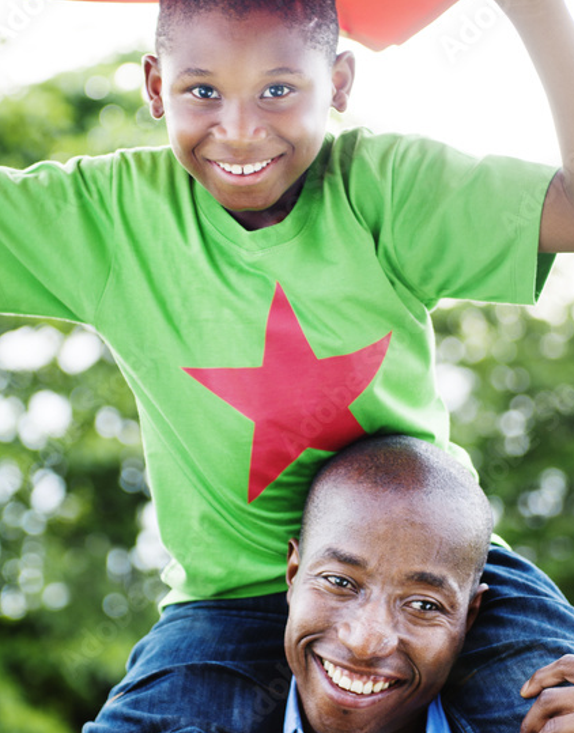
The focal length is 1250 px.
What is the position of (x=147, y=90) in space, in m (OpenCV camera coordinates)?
(-0.32, -0.64, 2.92)

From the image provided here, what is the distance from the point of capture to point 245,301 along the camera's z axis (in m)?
2.80

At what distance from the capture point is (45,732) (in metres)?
10.6

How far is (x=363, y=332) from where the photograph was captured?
9.18ft

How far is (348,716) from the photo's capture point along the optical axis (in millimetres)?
2609

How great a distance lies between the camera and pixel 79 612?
12.5 m

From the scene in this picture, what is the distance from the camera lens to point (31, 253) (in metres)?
2.91

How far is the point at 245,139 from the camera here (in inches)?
103

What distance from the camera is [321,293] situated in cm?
277

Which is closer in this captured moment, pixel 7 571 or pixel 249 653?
pixel 249 653

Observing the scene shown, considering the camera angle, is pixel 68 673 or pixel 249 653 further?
pixel 68 673

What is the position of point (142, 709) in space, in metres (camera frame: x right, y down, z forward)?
(-0.33, 0.78, 2.81)

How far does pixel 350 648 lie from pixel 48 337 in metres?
10.7

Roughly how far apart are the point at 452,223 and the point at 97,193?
848mm

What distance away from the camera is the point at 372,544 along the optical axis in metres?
2.64

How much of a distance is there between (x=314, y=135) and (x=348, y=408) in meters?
0.61

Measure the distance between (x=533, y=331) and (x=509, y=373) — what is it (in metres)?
0.68

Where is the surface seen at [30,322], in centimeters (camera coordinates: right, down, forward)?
(-263, -44, 1285)

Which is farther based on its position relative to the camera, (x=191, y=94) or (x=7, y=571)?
(x=7, y=571)

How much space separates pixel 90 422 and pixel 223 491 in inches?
394

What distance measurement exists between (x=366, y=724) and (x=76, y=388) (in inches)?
412
